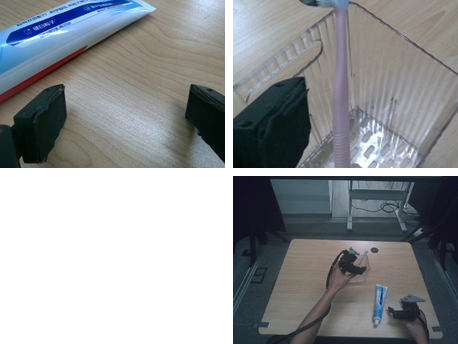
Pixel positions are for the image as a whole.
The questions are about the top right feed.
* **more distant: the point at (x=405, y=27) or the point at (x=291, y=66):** The point at (x=405, y=27)
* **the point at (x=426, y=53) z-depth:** 0.143 metres
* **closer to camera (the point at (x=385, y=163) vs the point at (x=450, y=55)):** The point at (x=385, y=163)
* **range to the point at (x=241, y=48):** 0.300 metres
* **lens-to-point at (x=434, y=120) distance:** 0.171 metres
